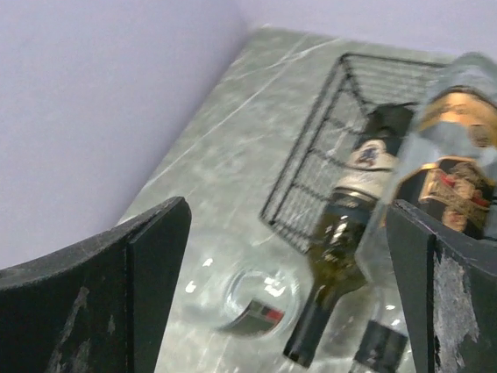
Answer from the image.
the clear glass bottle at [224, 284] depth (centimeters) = 33.6
